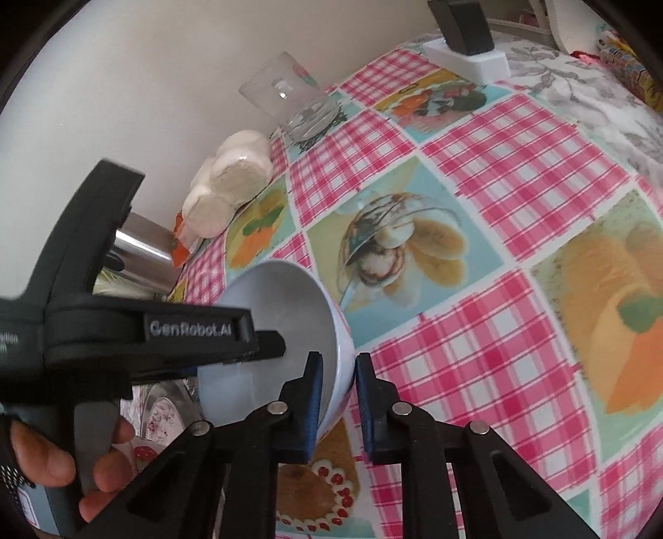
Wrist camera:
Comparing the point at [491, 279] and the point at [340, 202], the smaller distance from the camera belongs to the point at [491, 279].
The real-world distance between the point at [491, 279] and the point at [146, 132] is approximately 58.4 centimeters.
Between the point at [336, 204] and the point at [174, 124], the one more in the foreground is the point at [336, 204].
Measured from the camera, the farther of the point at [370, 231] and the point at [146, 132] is the point at [146, 132].
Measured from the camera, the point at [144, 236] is 35.8 centimeters away.
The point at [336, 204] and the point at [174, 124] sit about 41.5 centimeters from each other.
